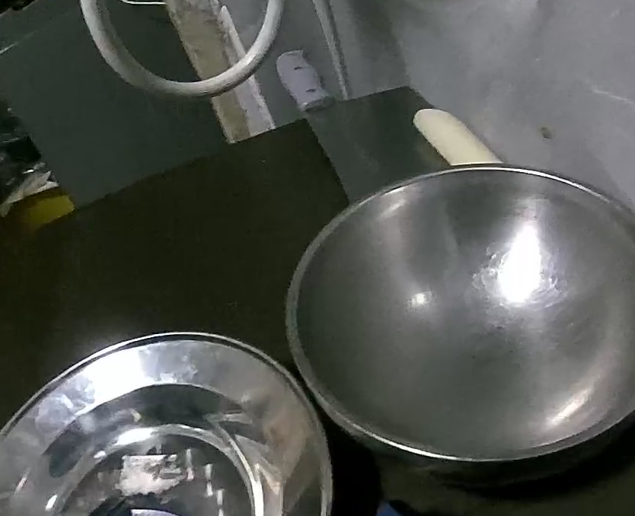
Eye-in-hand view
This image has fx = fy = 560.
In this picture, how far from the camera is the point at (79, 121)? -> 952 mm
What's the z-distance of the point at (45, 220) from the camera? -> 1505 mm
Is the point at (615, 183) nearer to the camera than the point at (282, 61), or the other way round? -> The point at (615, 183)
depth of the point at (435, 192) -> 205 mm
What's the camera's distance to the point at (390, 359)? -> 180 mm
